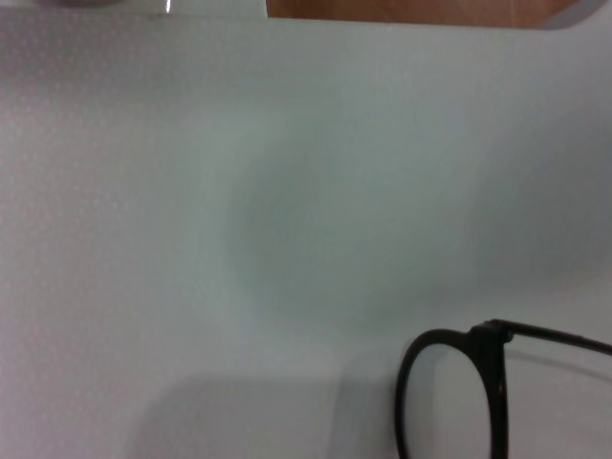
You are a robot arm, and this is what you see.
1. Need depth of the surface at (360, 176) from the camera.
Around 208 mm.
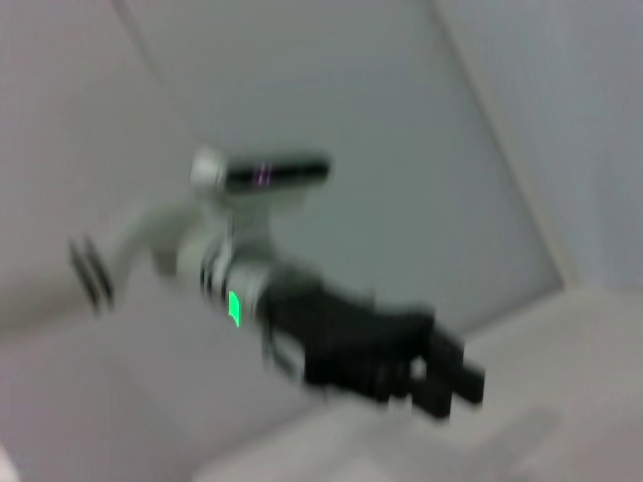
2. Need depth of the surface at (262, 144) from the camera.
Around 747 mm.
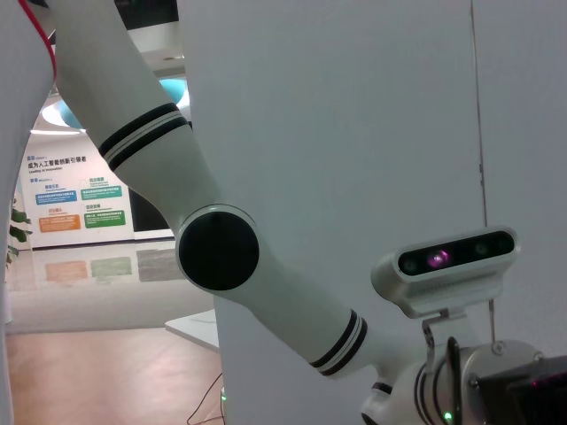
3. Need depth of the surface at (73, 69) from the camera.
Around 366 mm.
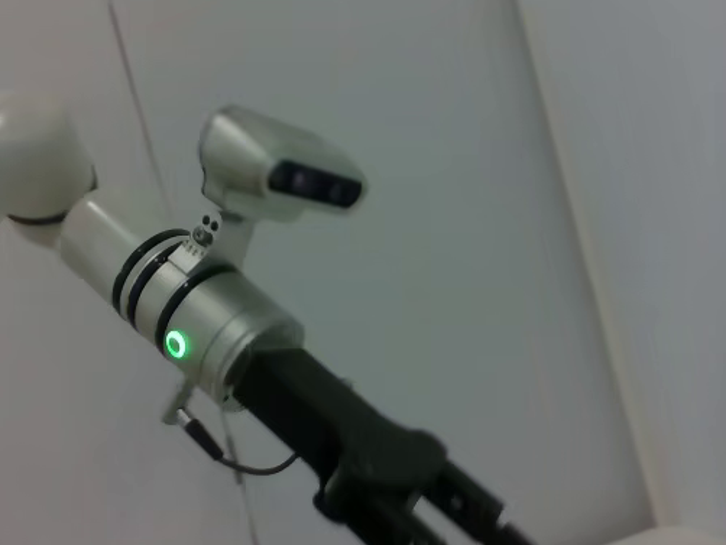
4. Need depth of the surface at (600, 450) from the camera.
Around 856 mm.
